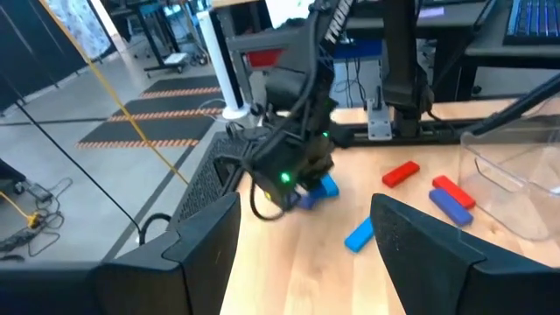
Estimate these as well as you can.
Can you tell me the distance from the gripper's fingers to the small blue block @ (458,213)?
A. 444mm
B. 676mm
A. 444mm
